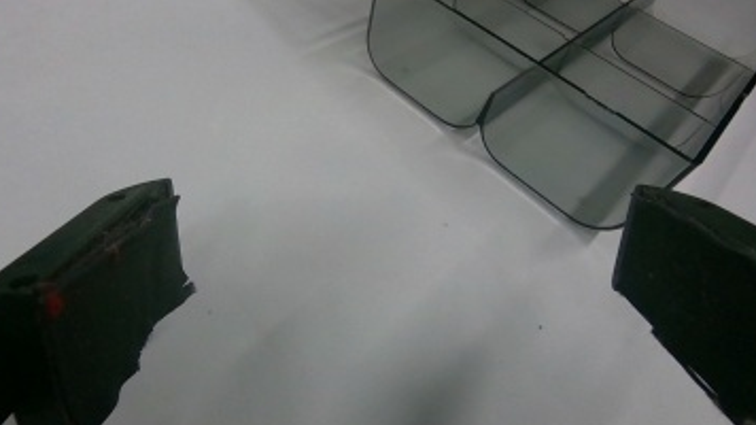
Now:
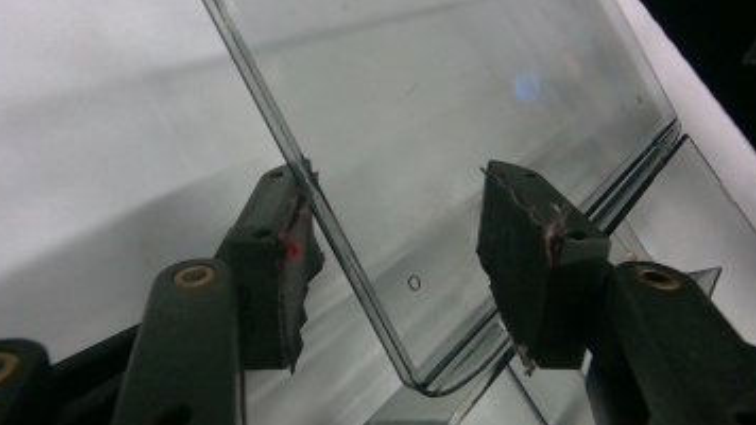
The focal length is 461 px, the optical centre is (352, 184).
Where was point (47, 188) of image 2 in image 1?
out of view
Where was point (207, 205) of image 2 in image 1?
out of view
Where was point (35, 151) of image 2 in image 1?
out of view
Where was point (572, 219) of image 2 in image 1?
on the gripper
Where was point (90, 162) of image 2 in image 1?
out of view
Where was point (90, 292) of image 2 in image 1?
[217, 19]
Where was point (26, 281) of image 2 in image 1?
[189, 17]
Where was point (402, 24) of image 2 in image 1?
out of view
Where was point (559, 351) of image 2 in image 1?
on the gripper
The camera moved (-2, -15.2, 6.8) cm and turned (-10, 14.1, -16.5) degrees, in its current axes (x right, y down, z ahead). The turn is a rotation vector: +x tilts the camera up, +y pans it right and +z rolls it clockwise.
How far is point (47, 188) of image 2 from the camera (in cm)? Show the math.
Same point in image 1: out of view, so can't triangulate
Depth ≈ 10.6 cm
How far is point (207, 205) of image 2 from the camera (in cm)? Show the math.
Same point in image 1: out of view, so can't triangulate
Depth ≈ 12.4 cm
